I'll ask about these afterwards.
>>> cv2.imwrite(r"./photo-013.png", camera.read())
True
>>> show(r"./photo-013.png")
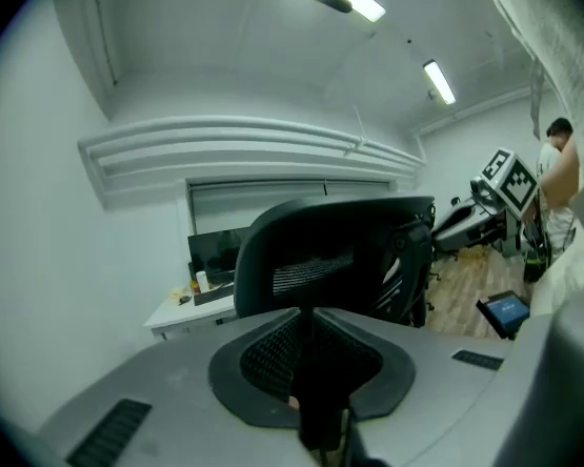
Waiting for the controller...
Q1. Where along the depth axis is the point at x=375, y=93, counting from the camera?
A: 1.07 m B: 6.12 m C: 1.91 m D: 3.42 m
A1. C

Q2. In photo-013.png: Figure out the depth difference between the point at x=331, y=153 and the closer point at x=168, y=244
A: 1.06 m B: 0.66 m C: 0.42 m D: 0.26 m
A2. B

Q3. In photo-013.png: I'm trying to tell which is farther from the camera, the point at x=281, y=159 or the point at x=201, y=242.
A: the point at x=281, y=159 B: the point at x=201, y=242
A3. A

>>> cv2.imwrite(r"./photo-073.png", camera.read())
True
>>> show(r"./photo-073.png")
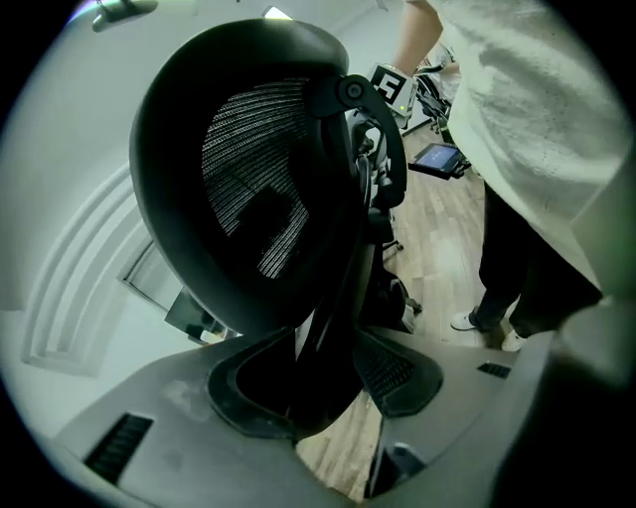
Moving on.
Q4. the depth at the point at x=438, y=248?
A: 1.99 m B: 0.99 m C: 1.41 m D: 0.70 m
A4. B

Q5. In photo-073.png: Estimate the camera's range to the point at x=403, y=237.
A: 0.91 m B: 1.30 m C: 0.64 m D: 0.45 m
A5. B

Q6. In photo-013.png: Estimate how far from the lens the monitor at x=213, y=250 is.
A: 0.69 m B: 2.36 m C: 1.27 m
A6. C

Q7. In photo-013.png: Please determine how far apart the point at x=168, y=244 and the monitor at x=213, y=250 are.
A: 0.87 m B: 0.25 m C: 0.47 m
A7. C

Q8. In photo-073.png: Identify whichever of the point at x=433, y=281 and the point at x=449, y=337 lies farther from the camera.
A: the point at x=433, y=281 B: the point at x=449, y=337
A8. A

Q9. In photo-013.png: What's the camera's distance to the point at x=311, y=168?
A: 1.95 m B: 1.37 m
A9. A

